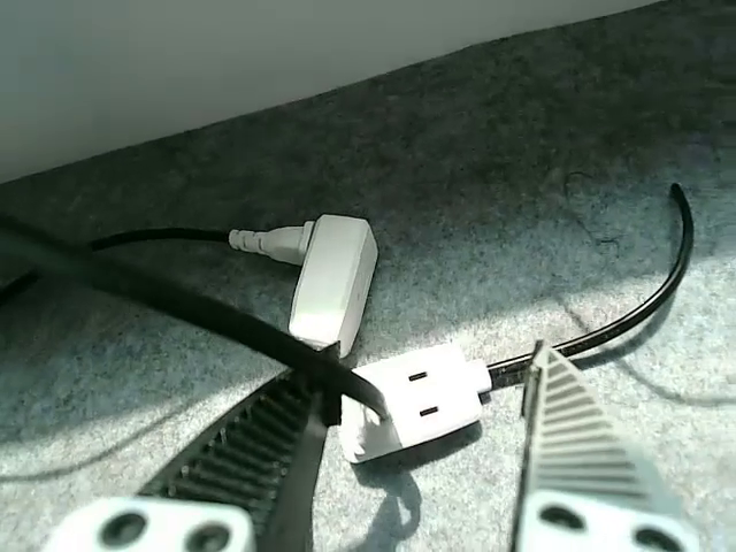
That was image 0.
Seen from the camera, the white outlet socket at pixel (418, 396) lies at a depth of 0.180 m.
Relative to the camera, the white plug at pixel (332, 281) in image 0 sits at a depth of 0.185 m.
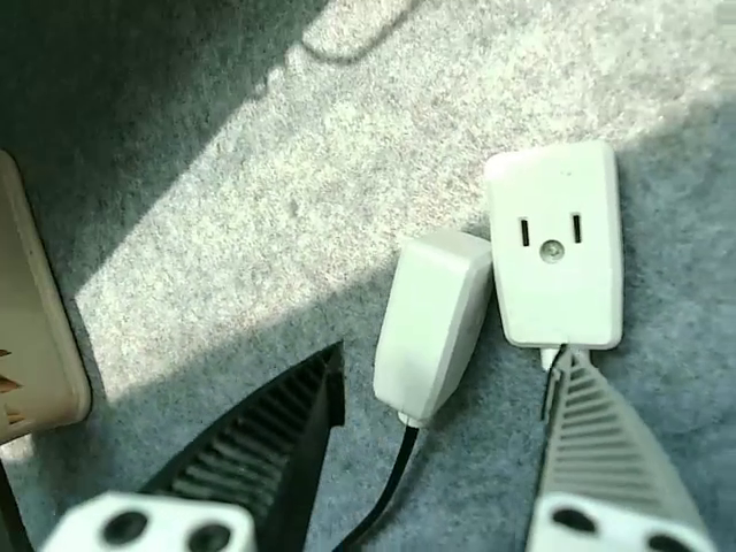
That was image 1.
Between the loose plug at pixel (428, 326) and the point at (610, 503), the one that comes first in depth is the point at (610, 503).
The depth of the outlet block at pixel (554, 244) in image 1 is 0.127 m.
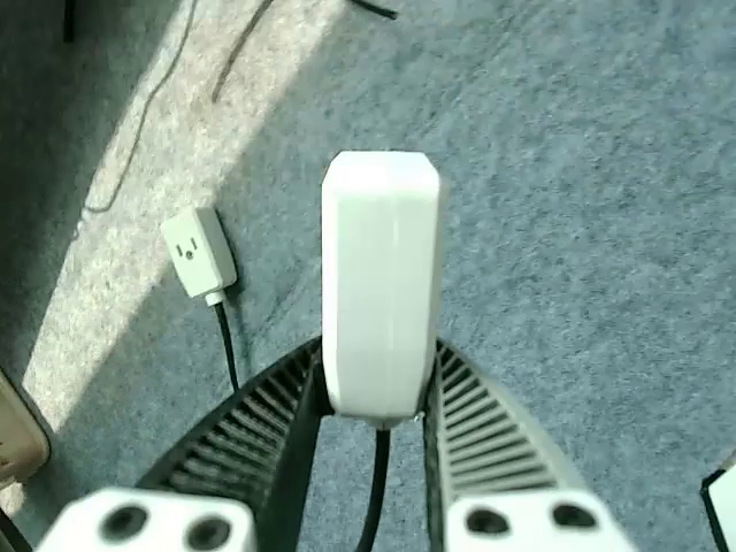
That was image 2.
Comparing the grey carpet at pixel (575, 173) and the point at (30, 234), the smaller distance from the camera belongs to the grey carpet at pixel (575, 173).
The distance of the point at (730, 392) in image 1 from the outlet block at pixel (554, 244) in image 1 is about 0.059 m.
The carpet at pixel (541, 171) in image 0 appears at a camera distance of 0.223 m.
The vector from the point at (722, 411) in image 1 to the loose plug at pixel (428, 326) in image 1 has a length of 0.077 m.
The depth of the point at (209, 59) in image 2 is 0.296 m.
